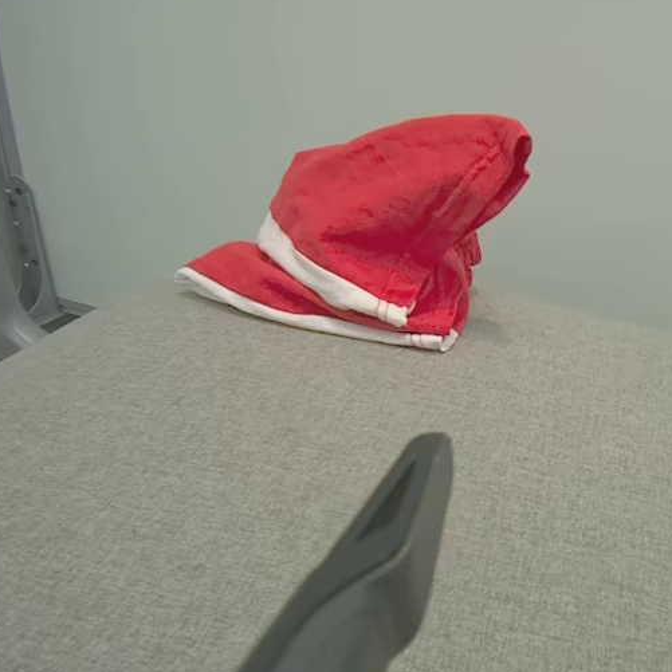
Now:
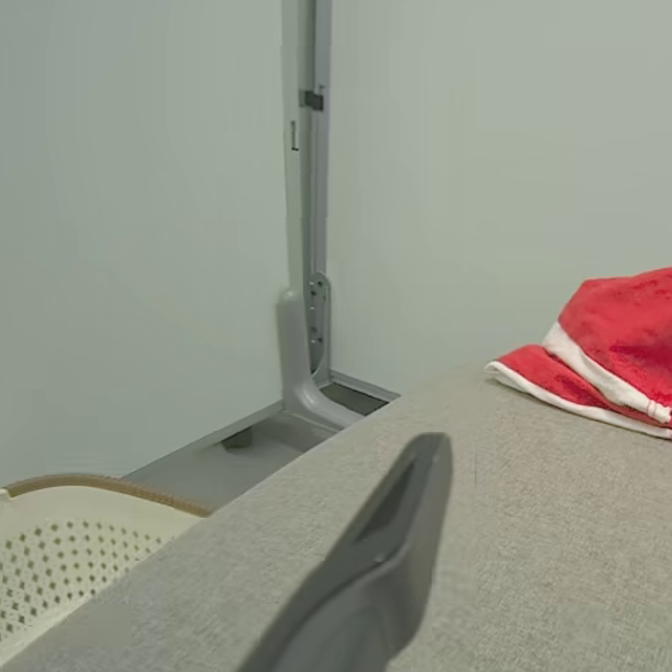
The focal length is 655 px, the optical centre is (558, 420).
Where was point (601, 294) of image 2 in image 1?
[311, 168]
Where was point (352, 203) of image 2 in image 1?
[40, 81]
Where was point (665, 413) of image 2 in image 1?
[401, 315]
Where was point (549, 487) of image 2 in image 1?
[230, 428]
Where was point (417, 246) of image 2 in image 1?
[136, 132]
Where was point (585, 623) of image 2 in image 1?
[246, 615]
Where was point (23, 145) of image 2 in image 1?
out of view
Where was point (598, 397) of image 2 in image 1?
[317, 303]
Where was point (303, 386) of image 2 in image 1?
[13, 322]
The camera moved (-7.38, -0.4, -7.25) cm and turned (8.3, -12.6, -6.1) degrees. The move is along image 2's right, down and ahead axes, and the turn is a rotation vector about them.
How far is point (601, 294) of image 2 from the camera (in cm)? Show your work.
Same point in image 1: (311, 168)
Lens distortion: small
Corrected for the turn = (311, 168) rotated by (-8.3, 12.6, 6.1) degrees = (492, 267)
Parallax in x = 492 - 601 = -109 px
Pixels from centre = 492 - 558 = -66 px
Depth = (focal length * move right - pixels from centre * move ahead) / parallax = (655 * (-7.38) - (-66) * (-7.25)) / (-109) = (-4833.9 - 478.5) / (-109) = -5312.4 / (-109) = 48.7 cm
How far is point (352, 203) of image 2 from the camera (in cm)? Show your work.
Same point in image 1: (40, 81)
Lens distortion: too large to triangulate
Depth by eye ≈ 94.7 cm
